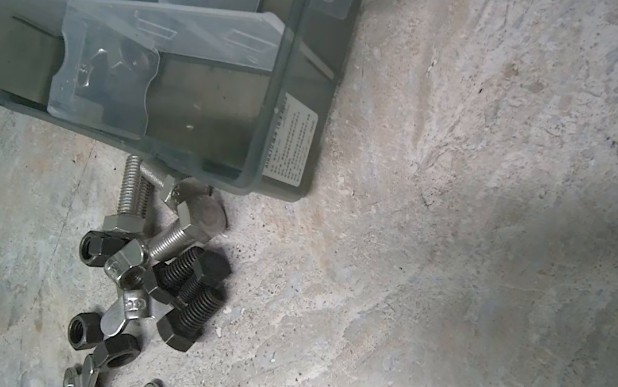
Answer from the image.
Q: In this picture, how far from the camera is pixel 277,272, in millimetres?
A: 213 mm
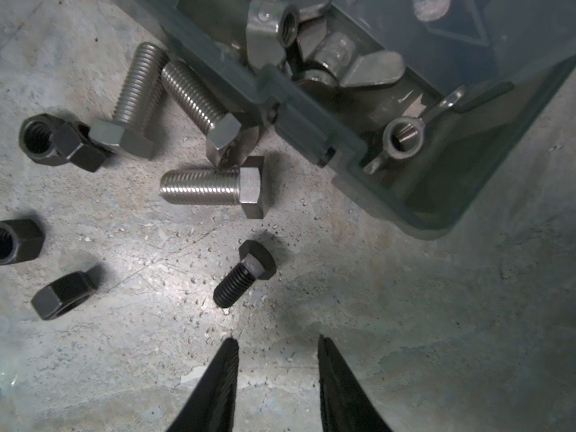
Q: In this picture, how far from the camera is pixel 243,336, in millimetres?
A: 124 mm
